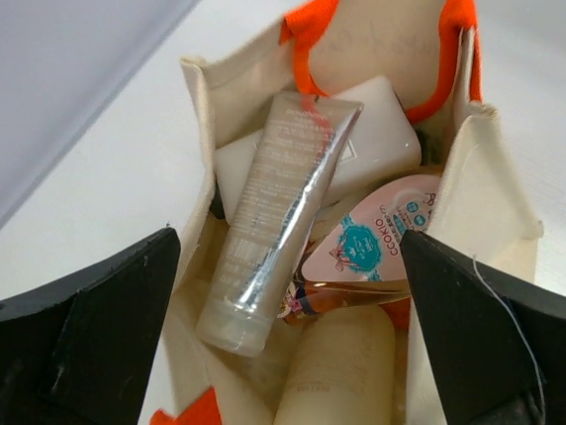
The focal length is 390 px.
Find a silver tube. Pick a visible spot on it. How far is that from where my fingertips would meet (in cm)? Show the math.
Where the fingertips would meet: at (292, 241), depth ≈ 14.9 cm
Silver tube: at (308, 128), depth ≈ 28.5 cm
Ahead = object depth - fingertip depth = 28.5 - 14.9 = 13.6 cm
Right of the fingertips ≈ 1.0 cm
Down from the fingertips ≈ -6.5 cm
Distance = √(ahead² + right² + down²) = √(13.6² + 1.0² + (-6.5)²) = 15.1 cm
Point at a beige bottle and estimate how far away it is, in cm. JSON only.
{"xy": [340, 377], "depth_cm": 24.7}
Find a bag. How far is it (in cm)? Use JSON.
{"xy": [380, 23], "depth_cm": 27.6}
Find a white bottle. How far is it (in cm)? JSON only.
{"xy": [382, 150], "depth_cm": 28.0}
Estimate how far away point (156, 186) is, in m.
0.471
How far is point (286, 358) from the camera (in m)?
0.299
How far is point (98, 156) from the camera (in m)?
0.505
